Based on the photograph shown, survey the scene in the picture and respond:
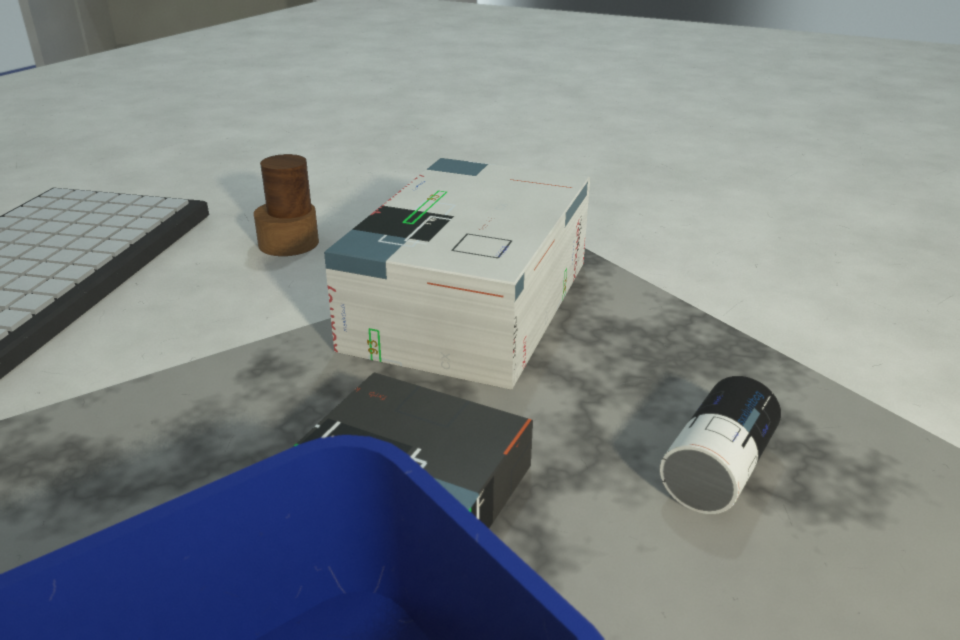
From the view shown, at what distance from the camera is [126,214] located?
0.562 m

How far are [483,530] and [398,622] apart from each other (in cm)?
7.8

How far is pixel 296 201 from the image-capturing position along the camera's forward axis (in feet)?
1.752

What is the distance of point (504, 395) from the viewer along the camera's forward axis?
404 mm

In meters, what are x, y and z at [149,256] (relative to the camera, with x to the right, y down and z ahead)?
(-0.221, -0.042, 0.530)

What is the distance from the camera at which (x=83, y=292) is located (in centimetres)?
47.0

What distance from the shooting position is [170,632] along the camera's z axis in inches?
9.80

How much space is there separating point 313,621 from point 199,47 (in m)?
1.034

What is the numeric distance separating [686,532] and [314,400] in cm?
18.9

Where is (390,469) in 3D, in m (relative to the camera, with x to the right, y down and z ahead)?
(-0.029, 0.048, 0.254)

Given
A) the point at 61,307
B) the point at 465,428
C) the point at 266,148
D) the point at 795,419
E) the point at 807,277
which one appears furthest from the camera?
the point at 266,148

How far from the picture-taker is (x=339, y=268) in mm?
407

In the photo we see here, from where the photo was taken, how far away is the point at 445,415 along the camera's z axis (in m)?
0.344

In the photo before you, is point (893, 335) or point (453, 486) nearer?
point (453, 486)

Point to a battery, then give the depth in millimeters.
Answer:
(721, 445), 320 millimeters

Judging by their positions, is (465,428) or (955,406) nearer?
(465,428)

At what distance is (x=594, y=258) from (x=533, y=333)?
131 mm

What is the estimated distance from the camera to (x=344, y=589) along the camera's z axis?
0.290 metres
